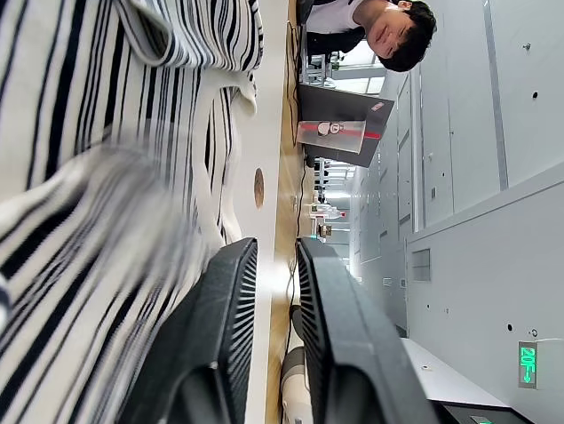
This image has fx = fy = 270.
What's the as-the-crow-flies distance from the spot at pixel (212, 100) to the spot at pixel (323, 95) in cm? Number only.

60.5

What's the as-the-crow-flies distance from the spot at pixel (33, 356) to the spot at pixel (132, 123) in cm? Number only.

8.7

What's the as-the-crow-flies distance from the spot at pixel (97, 144) to the spot at pixel (161, 291) in cm? Number only.

7.3

Pick the farther one: the spot at pixel (132, 123) or the spot at pixel (33, 356).

spot at pixel (132, 123)

Camera distance of the spot at pixel (323, 95) in cm? Number only.

71.6

Depth-wise, how much farther is the spot at pixel (212, 100) than the spot at pixel (161, 291) in cm? Number only.

4.4

Give me the range from the camera to the spot at pixel (347, 101). In cm, please. Number only.

70.1

How far from the camera would you say the spot at pixel (97, 144) is in cm? Number only.

9.6

